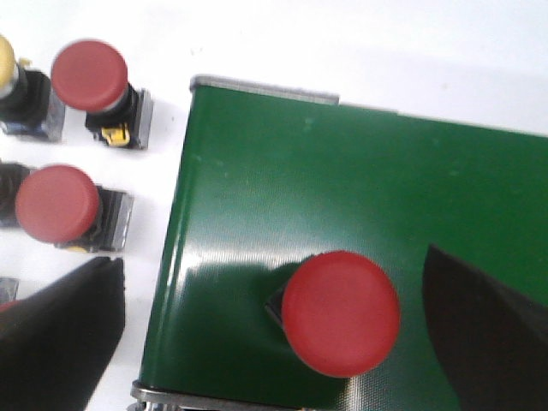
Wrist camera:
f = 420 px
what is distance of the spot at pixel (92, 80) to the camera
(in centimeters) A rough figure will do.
About 21 cm

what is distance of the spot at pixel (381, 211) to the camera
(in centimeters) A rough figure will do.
About 22 cm

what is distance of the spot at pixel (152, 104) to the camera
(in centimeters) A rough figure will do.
About 29 cm

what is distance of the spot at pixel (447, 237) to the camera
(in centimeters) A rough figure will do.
About 22 cm

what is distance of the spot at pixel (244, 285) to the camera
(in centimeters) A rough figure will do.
About 21 cm

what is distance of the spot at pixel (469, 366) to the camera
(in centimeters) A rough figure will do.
About 8 cm

